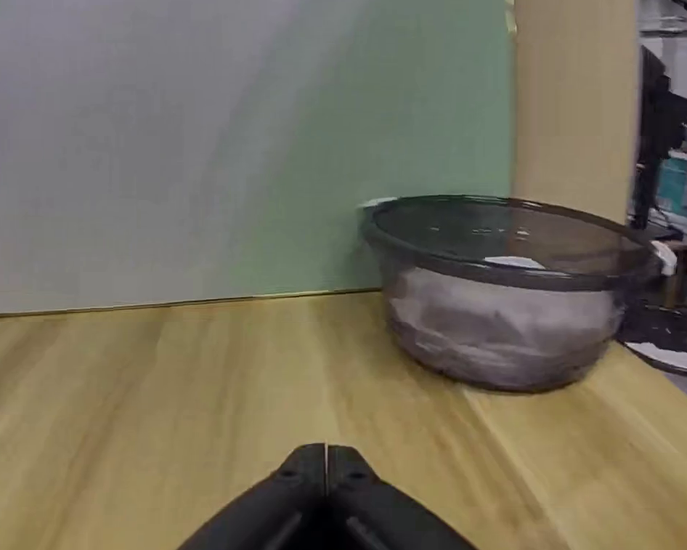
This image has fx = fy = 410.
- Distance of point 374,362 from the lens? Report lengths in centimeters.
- 47.2 cm
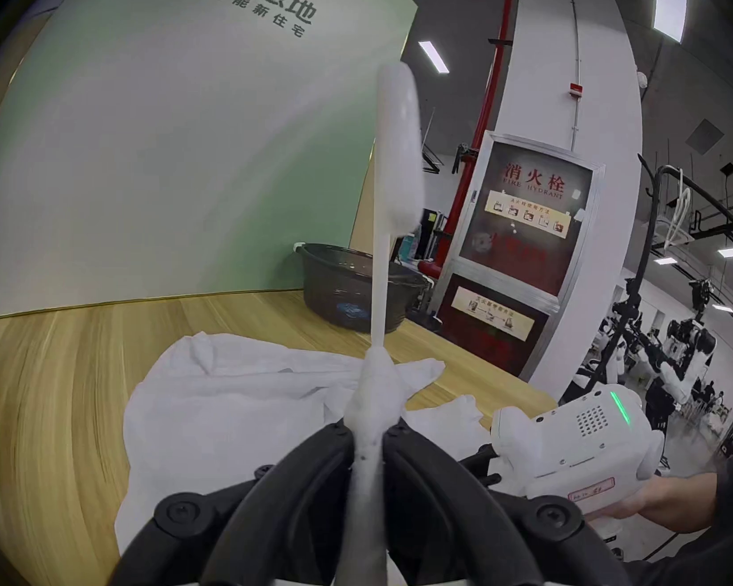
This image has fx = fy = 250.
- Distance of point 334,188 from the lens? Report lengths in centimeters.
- 76.0 cm
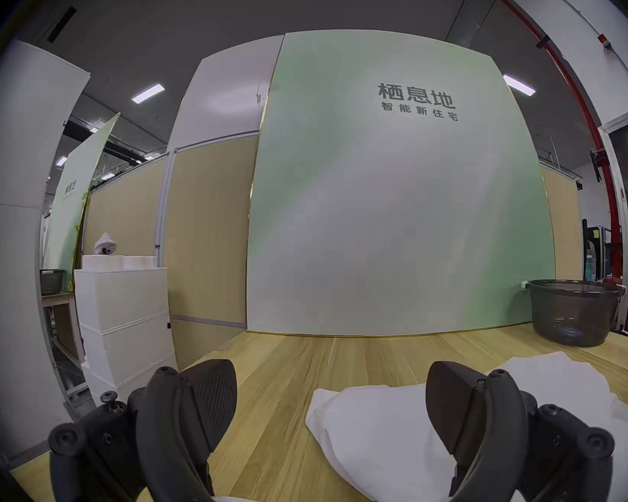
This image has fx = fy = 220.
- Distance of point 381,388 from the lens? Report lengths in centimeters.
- 27.7 cm
